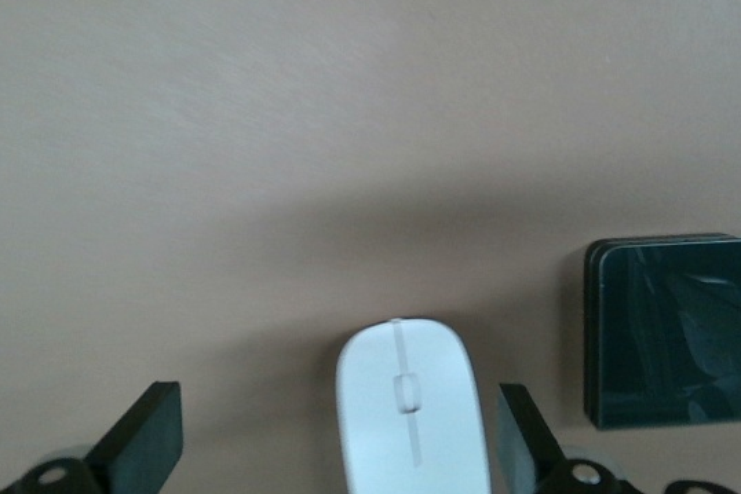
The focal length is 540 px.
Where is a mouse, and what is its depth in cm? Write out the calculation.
Pixel: (406, 398)
Endpoints: (341, 429), (480, 414)
Span in the image = √((480 - 341)² + (429 - 414)²) = 140 px
Physical span ≈ 6.0 cm
Depth = focal length · physical span / span in the image = 540 · 6.0 / 140 = 23.1 cm
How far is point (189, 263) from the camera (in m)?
0.234
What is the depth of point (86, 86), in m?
0.224
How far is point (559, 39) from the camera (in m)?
0.231
